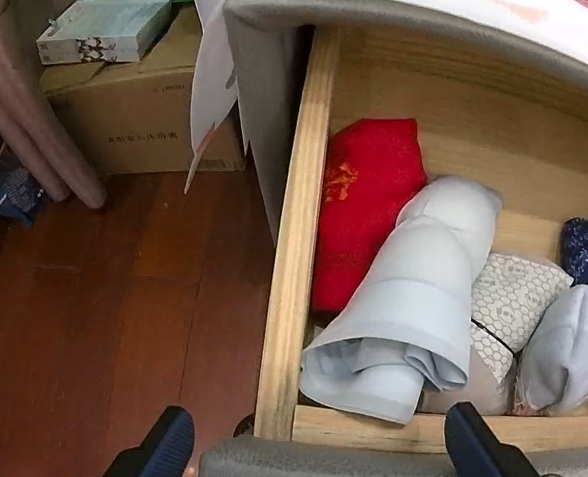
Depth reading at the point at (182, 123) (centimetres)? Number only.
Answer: 51.7
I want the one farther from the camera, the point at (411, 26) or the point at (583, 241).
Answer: point at (583, 241)
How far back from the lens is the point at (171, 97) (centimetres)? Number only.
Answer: 46.7
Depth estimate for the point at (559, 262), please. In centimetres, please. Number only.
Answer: 22.5
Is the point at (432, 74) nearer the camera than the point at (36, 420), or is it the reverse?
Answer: point at (432, 74)
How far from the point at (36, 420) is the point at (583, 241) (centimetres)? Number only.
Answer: 75.9
